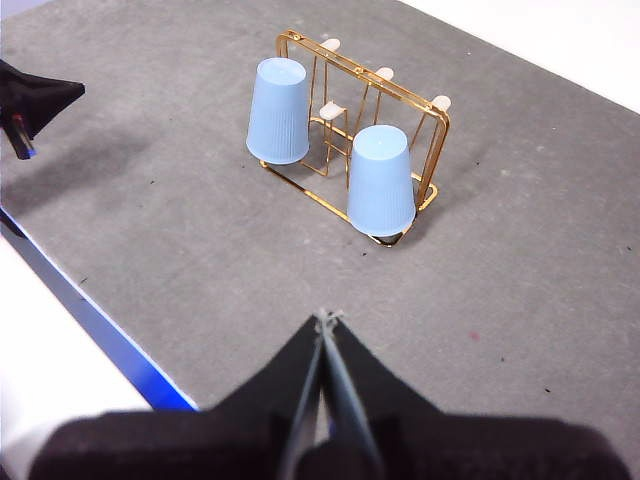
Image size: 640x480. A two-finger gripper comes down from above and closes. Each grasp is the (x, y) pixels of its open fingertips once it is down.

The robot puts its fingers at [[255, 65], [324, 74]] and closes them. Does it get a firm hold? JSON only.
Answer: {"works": false, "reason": "misses"}

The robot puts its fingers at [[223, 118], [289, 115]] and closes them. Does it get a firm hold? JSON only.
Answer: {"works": false, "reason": "slips"}

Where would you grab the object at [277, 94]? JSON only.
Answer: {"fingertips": [[248, 95], [311, 104]]}

